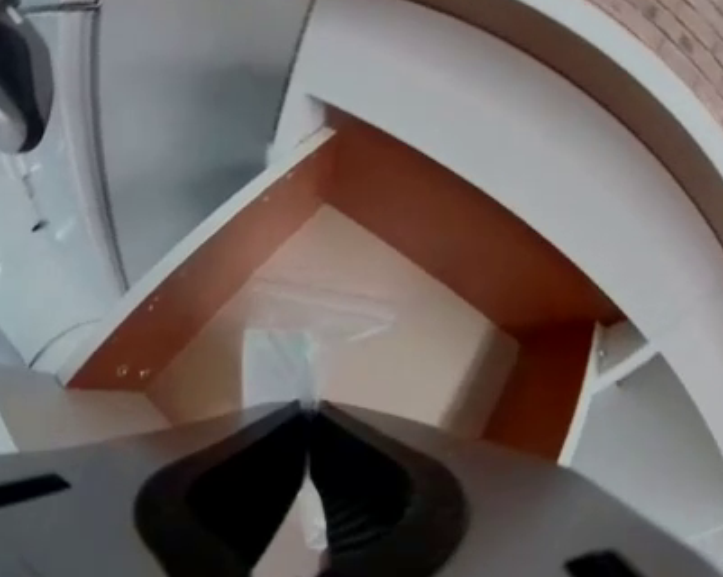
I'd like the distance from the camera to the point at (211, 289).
20.0cm

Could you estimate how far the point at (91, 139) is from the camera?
22.2cm

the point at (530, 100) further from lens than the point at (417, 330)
no

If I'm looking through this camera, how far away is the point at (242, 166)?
64.8cm

